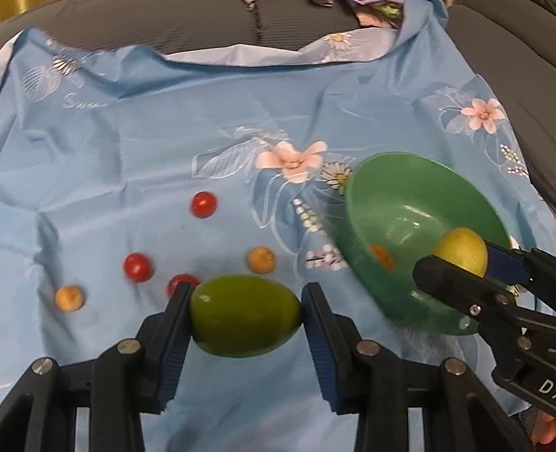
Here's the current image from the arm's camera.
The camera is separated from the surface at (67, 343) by 20.2cm.
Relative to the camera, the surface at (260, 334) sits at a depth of 10.0cm.
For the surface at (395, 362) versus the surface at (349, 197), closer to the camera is the surface at (395, 362).
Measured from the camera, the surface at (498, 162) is 52.3cm away.
